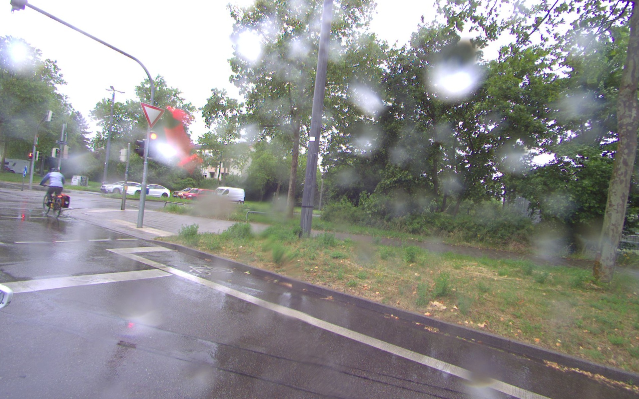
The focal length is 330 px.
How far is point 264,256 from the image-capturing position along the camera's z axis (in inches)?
303

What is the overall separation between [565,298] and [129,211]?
56.9 feet

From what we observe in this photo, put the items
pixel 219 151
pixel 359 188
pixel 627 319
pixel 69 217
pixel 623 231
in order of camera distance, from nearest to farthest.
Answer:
pixel 627 319, pixel 623 231, pixel 69 217, pixel 359 188, pixel 219 151

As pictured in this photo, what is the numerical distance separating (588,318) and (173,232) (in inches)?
420

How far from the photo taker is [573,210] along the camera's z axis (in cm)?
1243

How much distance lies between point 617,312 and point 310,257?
5.60 metres

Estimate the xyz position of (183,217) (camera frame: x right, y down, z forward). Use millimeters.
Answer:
(-6562, 432, 15662)

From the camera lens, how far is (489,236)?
13550 millimetres

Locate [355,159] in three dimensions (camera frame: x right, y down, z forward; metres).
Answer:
(3.60, -4.94, 34.50)

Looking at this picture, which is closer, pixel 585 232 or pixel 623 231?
pixel 623 231

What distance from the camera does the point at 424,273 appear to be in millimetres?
7035

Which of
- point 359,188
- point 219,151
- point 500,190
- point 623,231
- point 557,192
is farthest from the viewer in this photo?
point 219,151

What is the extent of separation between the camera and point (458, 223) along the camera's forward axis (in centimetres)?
1449

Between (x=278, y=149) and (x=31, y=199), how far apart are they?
2045 inches

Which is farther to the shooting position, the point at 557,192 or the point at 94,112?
the point at 94,112

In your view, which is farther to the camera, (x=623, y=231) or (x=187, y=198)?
(x=187, y=198)

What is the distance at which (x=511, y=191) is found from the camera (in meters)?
14.6

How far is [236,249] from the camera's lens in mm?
8084

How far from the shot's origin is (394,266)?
742 centimetres

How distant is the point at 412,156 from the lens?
1669 cm

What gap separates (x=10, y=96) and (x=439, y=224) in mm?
49528

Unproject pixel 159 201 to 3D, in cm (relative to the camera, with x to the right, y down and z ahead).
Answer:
(-1329, -53, 2705)

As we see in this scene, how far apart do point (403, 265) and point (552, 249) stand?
29.3 feet
